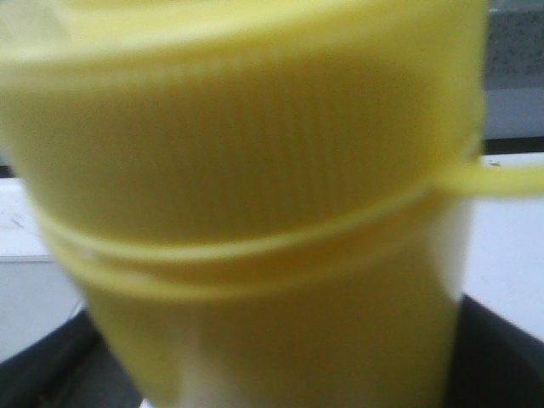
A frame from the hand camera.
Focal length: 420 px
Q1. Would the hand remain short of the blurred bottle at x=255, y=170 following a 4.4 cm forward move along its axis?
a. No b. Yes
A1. b

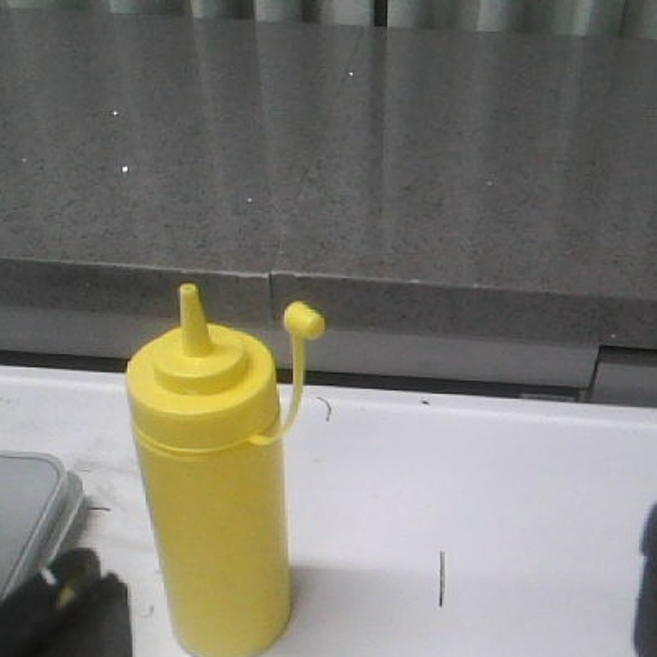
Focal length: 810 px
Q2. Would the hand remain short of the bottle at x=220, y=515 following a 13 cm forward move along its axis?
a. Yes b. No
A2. a

